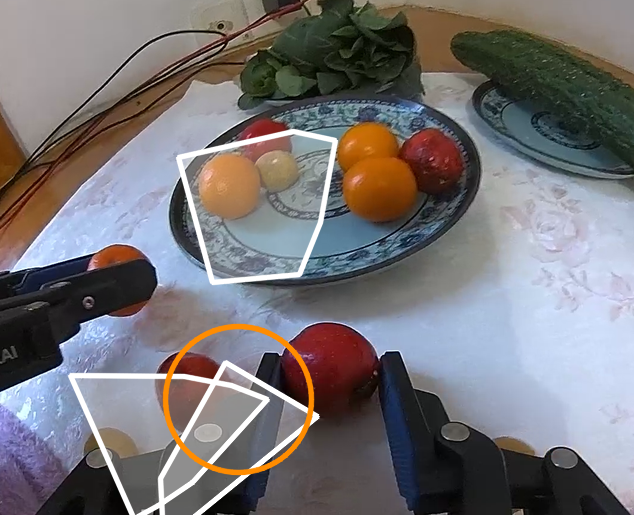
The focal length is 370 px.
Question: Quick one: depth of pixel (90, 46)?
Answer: approximately 0.41 m

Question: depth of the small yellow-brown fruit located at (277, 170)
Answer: approximately 0.20 m

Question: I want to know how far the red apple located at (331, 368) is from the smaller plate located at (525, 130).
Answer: approximately 0.22 m

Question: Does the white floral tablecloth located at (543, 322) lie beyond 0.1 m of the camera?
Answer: yes

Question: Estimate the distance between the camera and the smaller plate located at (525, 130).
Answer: approximately 0.22 m

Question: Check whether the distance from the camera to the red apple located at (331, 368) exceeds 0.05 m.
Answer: yes

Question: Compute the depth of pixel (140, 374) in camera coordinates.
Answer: approximately 0.15 m

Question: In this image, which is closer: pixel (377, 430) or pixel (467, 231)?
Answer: pixel (377, 430)

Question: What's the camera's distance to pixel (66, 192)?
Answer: approximately 0.31 m

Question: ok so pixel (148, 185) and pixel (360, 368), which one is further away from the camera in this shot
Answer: pixel (148, 185)

